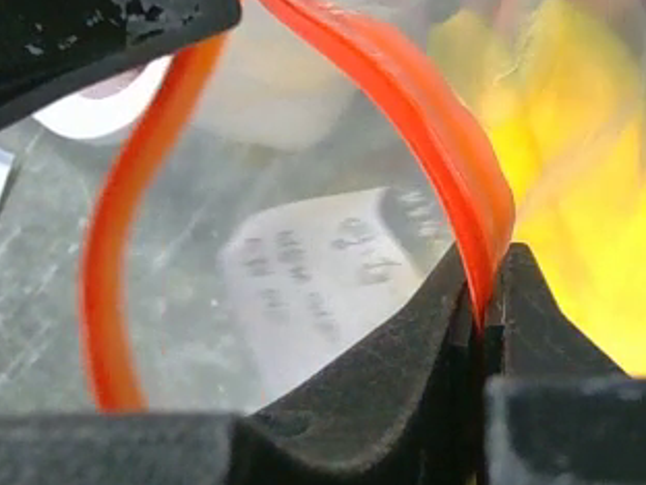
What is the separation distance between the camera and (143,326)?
1.722 ft

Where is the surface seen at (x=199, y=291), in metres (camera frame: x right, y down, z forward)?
(-0.062, 0.024, 0.508)

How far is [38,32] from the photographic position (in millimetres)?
144

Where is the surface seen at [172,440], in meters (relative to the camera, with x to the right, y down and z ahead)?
(-0.005, 0.007, 0.035)

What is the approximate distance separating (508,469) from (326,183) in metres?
0.442

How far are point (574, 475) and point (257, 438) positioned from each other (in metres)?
0.013

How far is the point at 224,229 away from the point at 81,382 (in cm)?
12.0

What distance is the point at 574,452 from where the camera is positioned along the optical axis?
31mm

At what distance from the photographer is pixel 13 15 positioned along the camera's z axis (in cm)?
14.1

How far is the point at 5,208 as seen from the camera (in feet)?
1.976

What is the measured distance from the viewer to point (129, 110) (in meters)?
0.347

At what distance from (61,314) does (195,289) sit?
96 mm

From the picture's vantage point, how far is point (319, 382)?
0.298 feet

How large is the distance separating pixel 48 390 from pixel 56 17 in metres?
0.443

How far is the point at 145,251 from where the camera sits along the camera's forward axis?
1.751ft

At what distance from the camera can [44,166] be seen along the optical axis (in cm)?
59.0

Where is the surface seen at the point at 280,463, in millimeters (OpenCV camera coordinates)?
(-2, 9, 41)
